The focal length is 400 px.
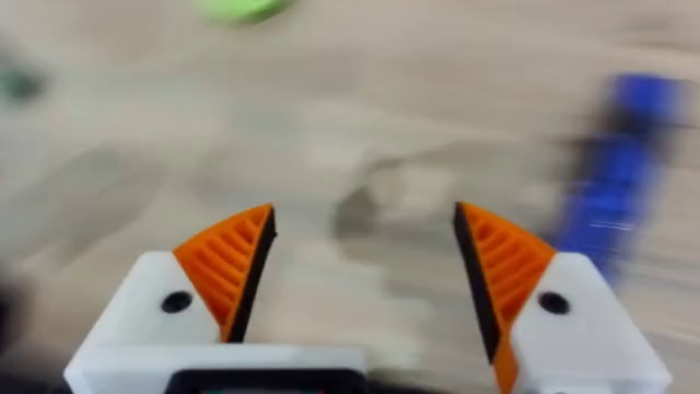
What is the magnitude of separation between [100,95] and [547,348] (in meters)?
0.44

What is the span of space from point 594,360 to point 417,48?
0.31 metres

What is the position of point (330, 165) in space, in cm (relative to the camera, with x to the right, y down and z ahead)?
(-2.3, -2.4, 37.8)

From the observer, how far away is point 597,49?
1.131 ft

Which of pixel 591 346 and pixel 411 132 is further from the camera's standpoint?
pixel 411 132

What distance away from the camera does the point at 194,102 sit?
38.5cm

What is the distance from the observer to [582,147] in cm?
35.6

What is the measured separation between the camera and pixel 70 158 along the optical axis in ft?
1.31

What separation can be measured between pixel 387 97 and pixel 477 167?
0.342 ft

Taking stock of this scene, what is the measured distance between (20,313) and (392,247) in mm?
387

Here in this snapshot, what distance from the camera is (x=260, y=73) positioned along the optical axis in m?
0.38

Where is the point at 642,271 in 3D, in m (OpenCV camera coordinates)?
(0.263, 0.074, 0.364)

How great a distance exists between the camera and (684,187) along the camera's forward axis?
0.35 meters

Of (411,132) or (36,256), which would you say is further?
(36,256)

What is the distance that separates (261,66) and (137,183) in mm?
169

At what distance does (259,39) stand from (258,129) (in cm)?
8.4

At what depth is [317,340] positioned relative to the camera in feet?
1.29

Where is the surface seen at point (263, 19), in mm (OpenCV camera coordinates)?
(-86, -161, 373)

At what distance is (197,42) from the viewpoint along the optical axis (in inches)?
15.01

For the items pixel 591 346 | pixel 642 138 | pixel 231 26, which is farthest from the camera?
pixel 231 26

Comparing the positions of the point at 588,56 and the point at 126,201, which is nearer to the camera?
the point at 588,56

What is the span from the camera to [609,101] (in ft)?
1.15

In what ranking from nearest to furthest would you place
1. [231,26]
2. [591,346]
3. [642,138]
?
[591,346] → [642,138] → [231,26]
